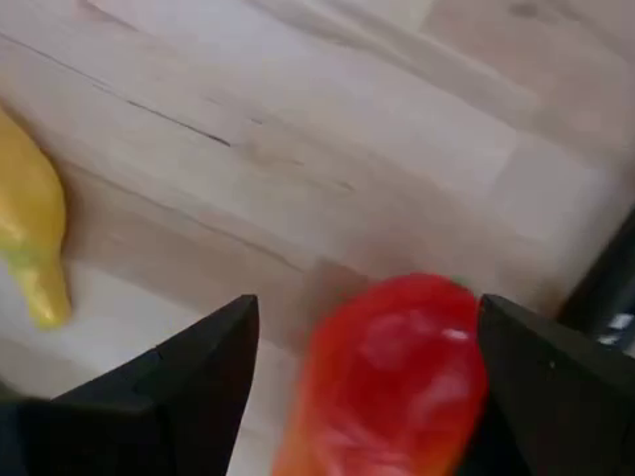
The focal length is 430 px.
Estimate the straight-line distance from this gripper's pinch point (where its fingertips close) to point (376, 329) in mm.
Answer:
36

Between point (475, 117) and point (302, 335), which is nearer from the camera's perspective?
point (475, 117)

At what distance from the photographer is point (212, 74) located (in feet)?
0.490

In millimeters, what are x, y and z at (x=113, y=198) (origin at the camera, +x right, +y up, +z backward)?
(-76, 15, -162)

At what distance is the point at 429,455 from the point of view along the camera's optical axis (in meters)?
0.142

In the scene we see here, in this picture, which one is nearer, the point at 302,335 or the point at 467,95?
the point at 467,95

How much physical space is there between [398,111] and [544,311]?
0.103 meters

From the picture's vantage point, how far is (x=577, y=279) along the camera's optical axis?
0.565 feet

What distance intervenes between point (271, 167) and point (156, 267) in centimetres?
6.1

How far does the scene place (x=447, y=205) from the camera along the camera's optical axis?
0.163 meters

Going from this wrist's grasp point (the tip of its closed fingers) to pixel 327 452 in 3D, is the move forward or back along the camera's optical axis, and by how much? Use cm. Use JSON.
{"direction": "forward", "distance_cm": 3.4}

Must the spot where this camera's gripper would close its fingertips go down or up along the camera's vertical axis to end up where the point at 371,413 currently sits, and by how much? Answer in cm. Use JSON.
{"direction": "down", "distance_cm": 3.8}

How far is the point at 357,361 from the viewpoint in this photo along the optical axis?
141 millimetres

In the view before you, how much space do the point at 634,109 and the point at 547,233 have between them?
0.176 ft

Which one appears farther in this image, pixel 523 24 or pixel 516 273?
pixel 516 273

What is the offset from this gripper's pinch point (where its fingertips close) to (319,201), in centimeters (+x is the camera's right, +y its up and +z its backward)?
(-1.3, 3.3, -5.4)

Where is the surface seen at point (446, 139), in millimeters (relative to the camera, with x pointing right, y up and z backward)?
(47, 36, -156)

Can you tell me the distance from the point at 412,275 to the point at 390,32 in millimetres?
85

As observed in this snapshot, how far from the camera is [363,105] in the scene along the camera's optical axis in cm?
15.2

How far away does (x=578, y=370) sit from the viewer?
0.221 ft

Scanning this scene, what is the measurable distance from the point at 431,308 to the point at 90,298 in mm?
133

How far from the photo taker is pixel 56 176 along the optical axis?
0.497 feet

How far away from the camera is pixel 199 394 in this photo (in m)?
0.070

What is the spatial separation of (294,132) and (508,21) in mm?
83

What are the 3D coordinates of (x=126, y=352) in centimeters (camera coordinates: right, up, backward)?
(-8.0, -4.8, -18.1)
